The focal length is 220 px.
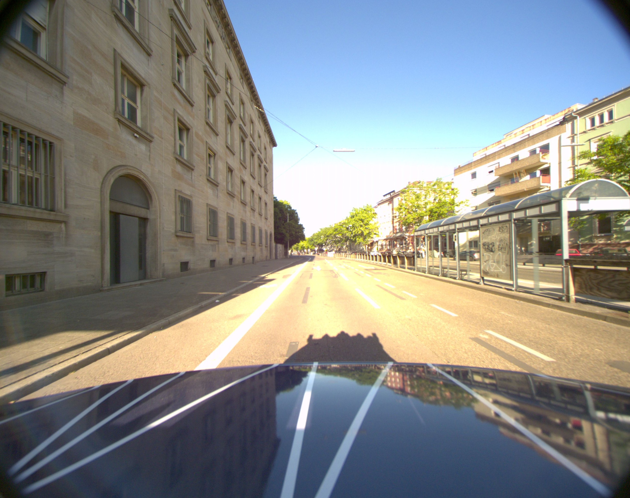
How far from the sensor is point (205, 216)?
14677 millimetres

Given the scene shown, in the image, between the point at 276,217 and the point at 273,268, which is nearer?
the point at 273,268

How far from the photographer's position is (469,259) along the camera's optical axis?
350 inches

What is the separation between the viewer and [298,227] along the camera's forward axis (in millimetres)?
58079

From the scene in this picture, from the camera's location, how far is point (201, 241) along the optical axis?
14.1 m

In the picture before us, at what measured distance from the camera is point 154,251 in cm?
1011

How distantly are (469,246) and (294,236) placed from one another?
49247mm

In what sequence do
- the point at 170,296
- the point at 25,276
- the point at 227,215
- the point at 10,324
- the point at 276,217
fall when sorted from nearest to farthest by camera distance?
1. the point at 10,324
2. the point at 25,276
3. the point at 170,296
4. the point at 227,215
5. the point at 276,217

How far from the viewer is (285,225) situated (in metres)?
54.5

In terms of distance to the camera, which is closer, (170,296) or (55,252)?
(55,252)

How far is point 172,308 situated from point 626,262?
2260 centimetres

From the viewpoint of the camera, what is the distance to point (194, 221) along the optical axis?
1340 cm

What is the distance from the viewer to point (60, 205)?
21.0ft

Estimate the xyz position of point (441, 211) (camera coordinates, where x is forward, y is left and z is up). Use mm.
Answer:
(42825, -24181, 7739)

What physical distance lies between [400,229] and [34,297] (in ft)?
185

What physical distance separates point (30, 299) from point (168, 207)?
6.38 meters

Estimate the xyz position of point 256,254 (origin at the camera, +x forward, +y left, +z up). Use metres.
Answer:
(26.87, 7.22, -0.34)

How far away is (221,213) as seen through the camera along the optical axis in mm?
17123

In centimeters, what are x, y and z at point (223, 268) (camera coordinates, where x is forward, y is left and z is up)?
(1726, 721, -135)

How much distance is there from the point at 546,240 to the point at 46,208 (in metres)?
46.6

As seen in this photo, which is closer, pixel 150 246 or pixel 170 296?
pixel 170 296

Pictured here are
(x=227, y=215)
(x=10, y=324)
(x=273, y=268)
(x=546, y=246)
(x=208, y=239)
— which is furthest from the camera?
(x=546, y=246)

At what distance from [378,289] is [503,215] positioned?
4.88 meters
